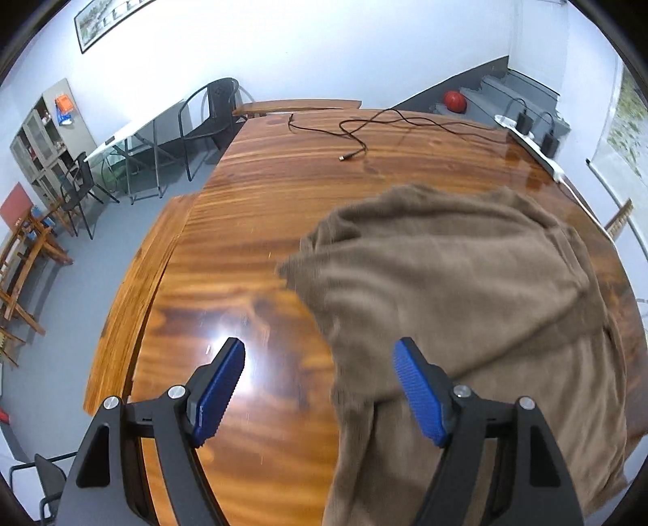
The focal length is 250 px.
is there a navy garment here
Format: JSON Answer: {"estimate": false}
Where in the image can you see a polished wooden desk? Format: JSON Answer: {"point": [250, 210]}
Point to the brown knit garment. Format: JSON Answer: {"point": [465, 291]}
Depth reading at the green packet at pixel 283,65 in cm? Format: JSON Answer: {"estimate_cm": null}
